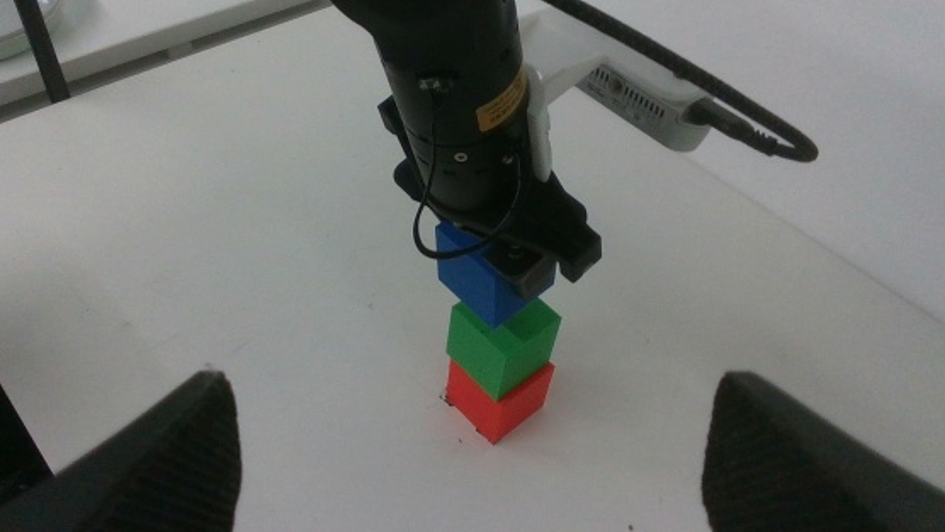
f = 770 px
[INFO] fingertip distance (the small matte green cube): 34 centimeters.
